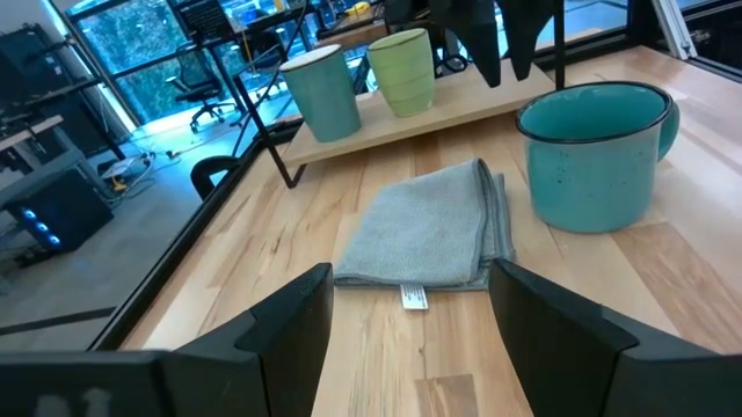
**Question:** Suppose a detector swapped the horizontal pixel positions of the teal-blue mug @ (598, 126) and the light green mug @ (400, 53), with x growing rightward. Would the x-value it gives the light green mug @ (400, 53) be too small or too large?
**Answer:** Too large

**Question:** Suppose the picture is reflected across a vertical line. Would the teal-blue mug @ (598, 126) then sit to the right or left of the light green mug @ (400, 53)?
**Answer:** Left

